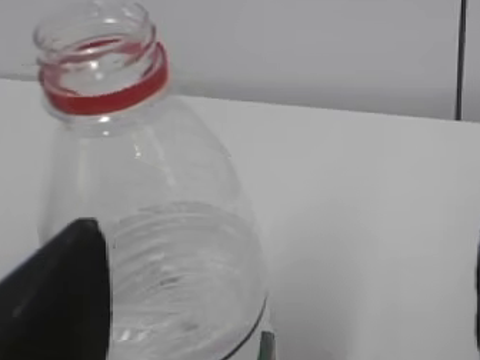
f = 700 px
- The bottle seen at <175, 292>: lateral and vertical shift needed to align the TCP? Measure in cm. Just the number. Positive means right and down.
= (-3.1, 5.1)
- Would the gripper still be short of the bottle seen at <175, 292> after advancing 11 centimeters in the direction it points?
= no
